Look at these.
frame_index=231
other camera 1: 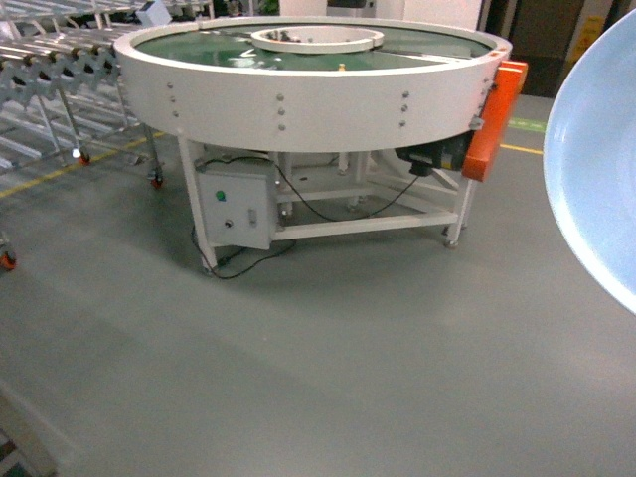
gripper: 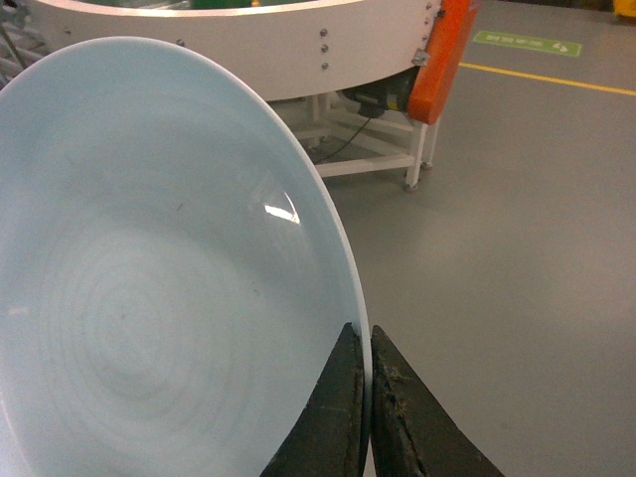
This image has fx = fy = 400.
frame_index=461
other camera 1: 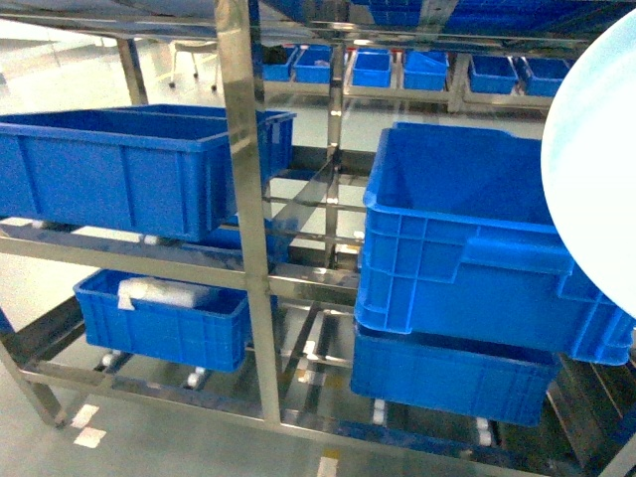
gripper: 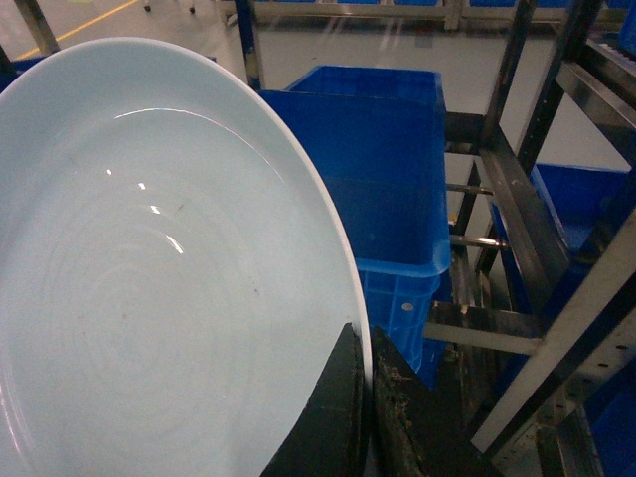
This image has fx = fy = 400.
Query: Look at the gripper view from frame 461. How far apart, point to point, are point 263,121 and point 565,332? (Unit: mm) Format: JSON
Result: {"estimate_mm": 500}
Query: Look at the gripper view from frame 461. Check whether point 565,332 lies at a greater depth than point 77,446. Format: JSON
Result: {"estimate": true}
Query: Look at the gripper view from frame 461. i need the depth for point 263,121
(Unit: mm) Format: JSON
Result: {"estimate_mm": 95}
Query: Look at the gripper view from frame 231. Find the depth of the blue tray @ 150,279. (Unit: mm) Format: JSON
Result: {"estimate_mm": 136}
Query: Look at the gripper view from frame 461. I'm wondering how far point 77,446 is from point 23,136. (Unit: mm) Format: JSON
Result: {"estimate_mm": 106}
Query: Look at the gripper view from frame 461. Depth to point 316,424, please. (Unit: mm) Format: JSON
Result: {"estimate_mm": 67}
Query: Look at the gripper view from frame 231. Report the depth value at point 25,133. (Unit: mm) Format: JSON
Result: {"estimate_mm": 139}
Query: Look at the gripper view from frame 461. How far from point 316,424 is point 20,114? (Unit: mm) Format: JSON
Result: {"estimate_mm": 134}
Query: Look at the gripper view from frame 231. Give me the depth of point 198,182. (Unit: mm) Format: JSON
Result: {"estimate_mm": 127}
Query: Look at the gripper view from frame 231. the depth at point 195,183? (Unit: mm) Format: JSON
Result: {"estimate_mm": 128}
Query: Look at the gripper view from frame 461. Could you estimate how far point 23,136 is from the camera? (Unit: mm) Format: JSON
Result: {"estimate_mm": 131}
